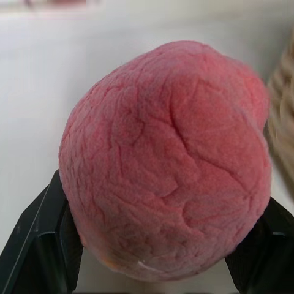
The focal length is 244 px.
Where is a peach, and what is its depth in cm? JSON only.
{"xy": [168, 159], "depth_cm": 5.4}
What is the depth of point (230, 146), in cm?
5.5
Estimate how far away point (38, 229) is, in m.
0.062
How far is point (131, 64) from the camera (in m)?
0.067
